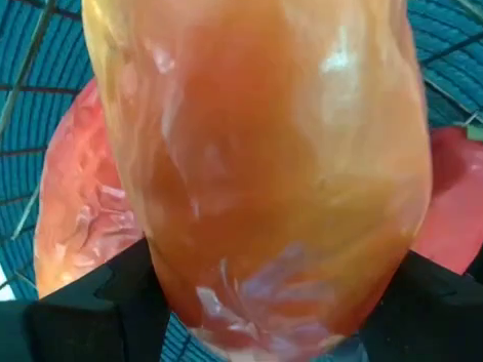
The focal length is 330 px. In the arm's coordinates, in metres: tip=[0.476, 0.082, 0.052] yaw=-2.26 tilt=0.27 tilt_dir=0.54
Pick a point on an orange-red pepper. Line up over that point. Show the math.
Orange-red pepper: pixel (260, 168)
Going straight down, the gripper lands at: (256, 236)
Error right in the picture: about 0.007 m
Error up in the picture: about 0.033 m
Picture right, in the arm's axes = (cos(yaw), sin(yaw)) = (cos(-2.26), sin(-2.26)) = (-0.636, -0.772)
Picture up, in the arm's axes = (-sin(yaw), cos(yaw)) = (0.772, -0.636)
Move = error right * picture right + error up * picture up = 0.007 * (-0.636, -0.772) + 0.033 * (0.772, -0.636) = (0.021, -0.026) m
Target = tip + move = (0.476, 0.082) + (0.021, -0.026) = (0.497, 0.056) m
Distance to move = sqrt(0.021^2 + (-0.026)^2) = 0.033 m
Lined up before the move (within 0.02 m)? 0.033 >= 0.02, so no
